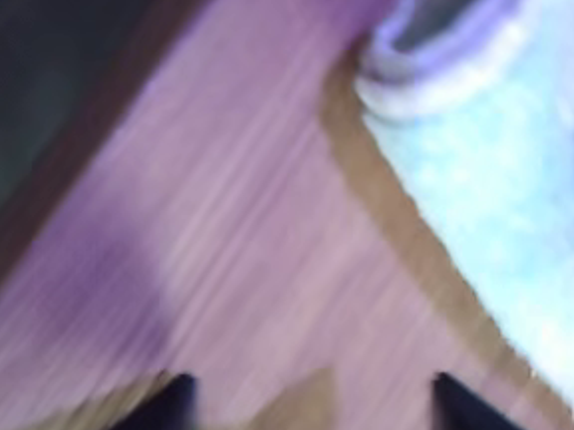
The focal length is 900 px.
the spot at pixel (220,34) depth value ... 5 inches
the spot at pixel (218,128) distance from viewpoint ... 5 inches
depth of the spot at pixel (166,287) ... 5 inches
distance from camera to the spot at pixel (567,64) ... 6 inches
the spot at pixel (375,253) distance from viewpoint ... 6 inches
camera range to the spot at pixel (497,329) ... 7 inches
